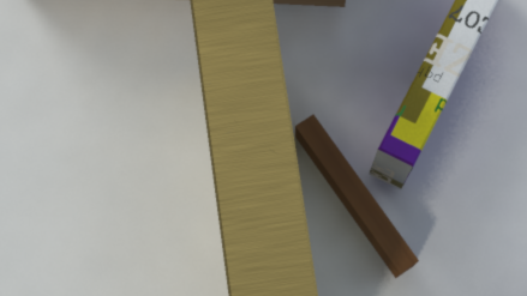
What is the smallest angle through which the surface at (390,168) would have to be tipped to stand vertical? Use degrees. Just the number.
0
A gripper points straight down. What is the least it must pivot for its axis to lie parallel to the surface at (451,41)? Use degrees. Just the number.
90
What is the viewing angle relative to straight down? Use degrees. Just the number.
15
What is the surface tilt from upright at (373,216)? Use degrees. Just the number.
90
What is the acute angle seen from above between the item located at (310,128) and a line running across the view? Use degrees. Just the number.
56
